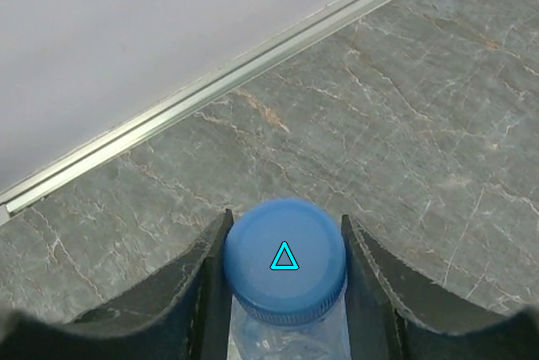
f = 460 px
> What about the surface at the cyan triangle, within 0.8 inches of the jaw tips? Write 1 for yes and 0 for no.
0
